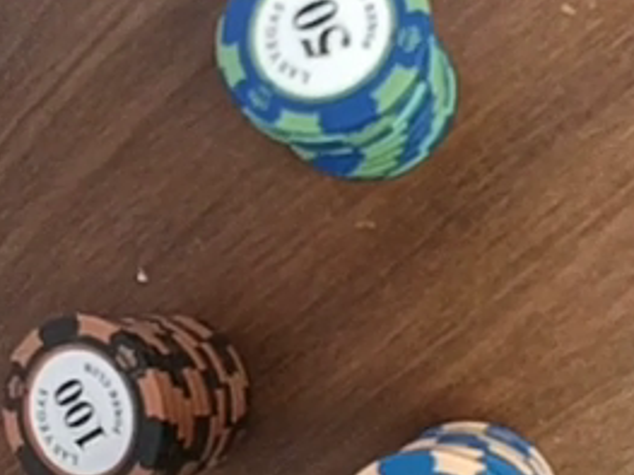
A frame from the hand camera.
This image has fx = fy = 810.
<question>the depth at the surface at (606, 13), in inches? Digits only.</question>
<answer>6.7</answer>
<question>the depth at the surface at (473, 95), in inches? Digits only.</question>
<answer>7.1</answer>
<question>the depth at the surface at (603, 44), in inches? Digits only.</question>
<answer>6.7</answer>
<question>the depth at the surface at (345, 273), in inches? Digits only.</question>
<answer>7.3</answer>
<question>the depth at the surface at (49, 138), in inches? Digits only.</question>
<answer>8.4</answer>
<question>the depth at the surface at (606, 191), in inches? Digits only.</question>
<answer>6.6</answer>
